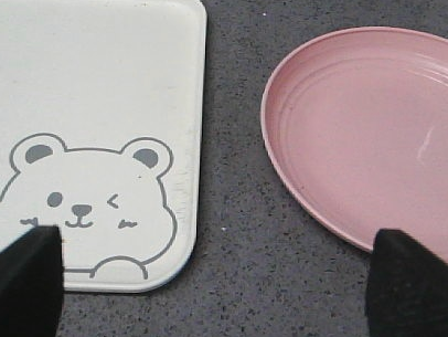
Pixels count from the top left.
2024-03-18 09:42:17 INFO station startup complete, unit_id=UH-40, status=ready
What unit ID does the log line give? UH-40
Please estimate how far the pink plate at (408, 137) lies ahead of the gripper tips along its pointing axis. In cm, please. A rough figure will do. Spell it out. Twenty-five centimetres.
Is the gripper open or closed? The gripper is open, with its two dark fingers wide apart.
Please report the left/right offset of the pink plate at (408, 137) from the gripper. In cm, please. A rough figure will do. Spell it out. Right by thirteen centimetres.
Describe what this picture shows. A white tray with a winking bear drawn on it lies beside a pink plate on a dark speckled surface, with two dark gripper fingers at the lower corners.
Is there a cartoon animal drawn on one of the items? Yes, there is.
